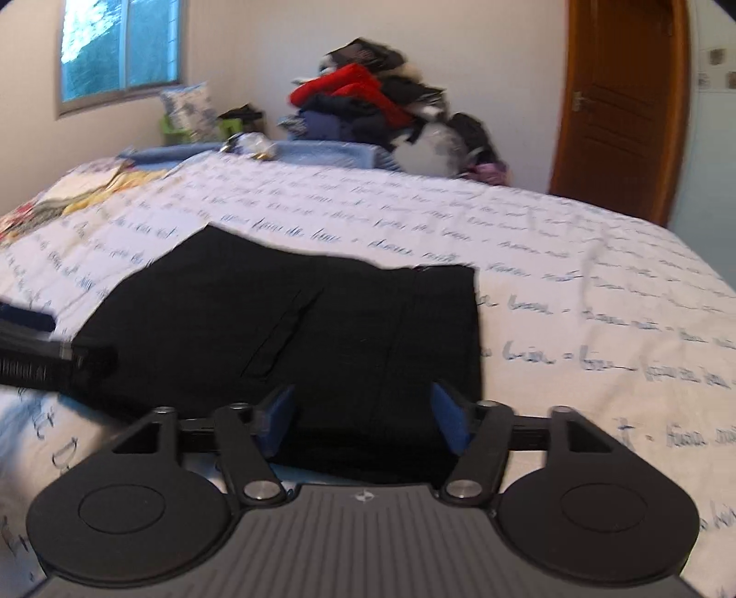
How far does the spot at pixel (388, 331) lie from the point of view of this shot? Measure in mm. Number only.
198
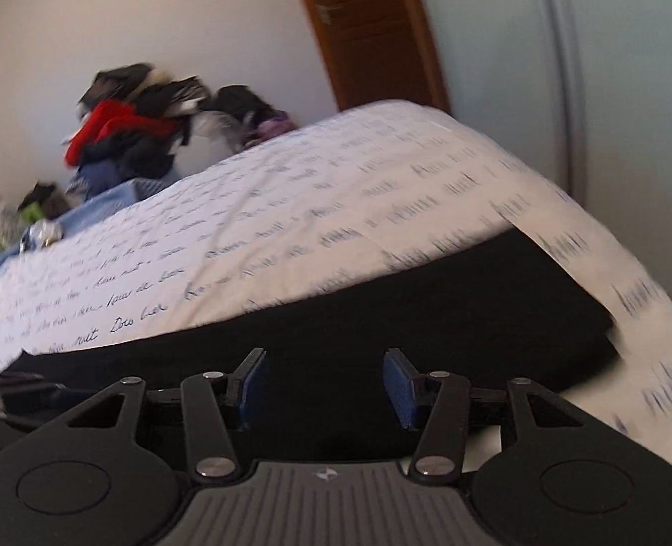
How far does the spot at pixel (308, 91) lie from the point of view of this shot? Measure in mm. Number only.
2333
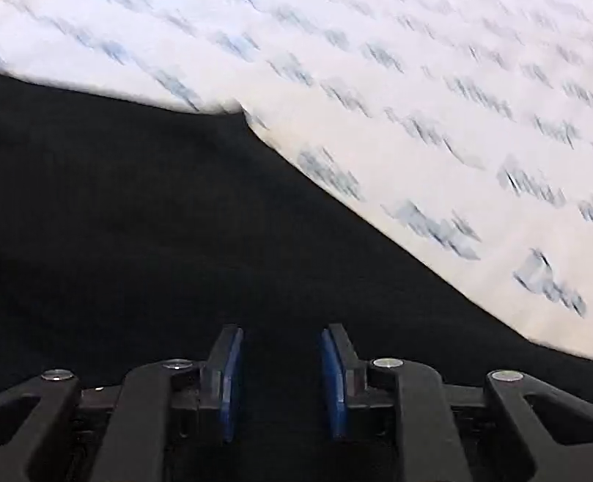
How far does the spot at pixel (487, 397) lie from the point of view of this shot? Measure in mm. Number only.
87
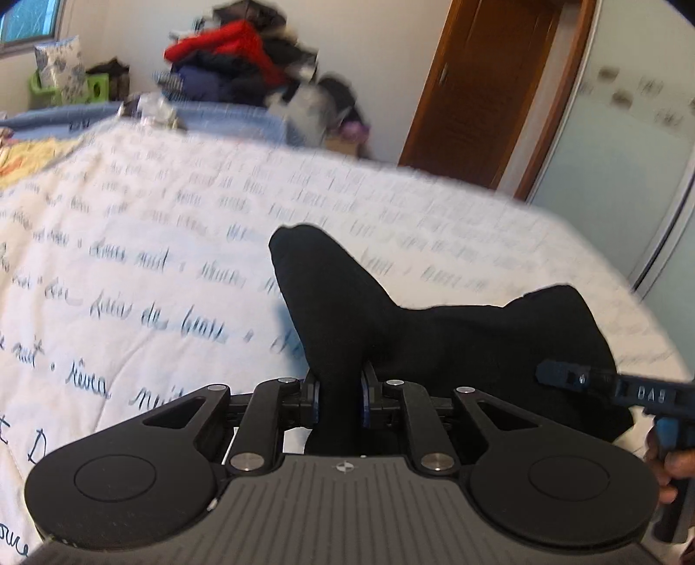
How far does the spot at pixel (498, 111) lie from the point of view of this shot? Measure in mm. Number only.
2063
